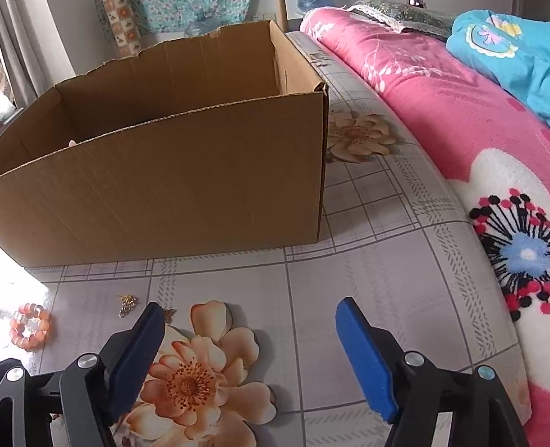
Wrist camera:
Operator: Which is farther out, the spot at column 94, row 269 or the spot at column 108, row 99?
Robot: spot at column 108, row 99
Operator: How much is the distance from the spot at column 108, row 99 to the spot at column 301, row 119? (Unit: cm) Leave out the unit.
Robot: 30.6
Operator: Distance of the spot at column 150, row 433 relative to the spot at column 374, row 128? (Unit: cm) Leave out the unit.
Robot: 31.3
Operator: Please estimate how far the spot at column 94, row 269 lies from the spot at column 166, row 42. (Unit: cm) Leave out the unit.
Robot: 25.6
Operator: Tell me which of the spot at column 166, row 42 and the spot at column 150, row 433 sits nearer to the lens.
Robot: spot at column 150, row 433
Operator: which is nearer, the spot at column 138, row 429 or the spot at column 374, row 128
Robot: spot at column 138, row 429
